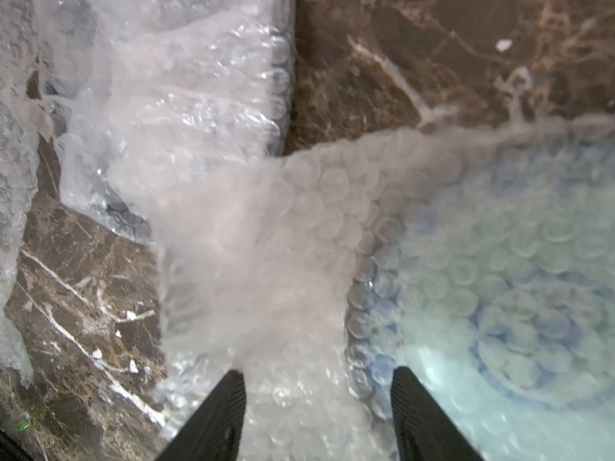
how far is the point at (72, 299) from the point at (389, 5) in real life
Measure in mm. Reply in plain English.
About 276 mm, straight-line.
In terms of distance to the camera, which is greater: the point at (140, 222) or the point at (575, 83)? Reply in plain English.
That's the point at (140, 222).
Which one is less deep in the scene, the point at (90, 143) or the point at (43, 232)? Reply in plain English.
Closer: the point at (90, 143)
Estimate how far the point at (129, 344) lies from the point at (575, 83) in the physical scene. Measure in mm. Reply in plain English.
276 mm
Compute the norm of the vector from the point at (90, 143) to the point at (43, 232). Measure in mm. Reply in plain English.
Roughly 131 mm in a straight line.
